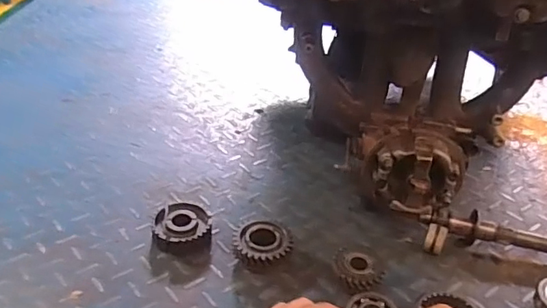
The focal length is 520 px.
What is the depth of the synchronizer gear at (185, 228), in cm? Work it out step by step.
Edge pixels: (152, 228), (212, 228)
True span ≈ 7.1 cm
Apparent span = 212 - 152 = 60 px
Distance = focal length × true span / apparent span = 520 × 7.1 / 60 = 61.5 cm
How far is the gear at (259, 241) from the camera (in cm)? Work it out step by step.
Edge pixels: (232, 243), (293, 243)
True span ≈ 6.9 cm
Apparent span = 293 - 232 = 61 px
Distance = focal length × true span / apparent span = 520 × 6.9 / 61 = 58.8 cm
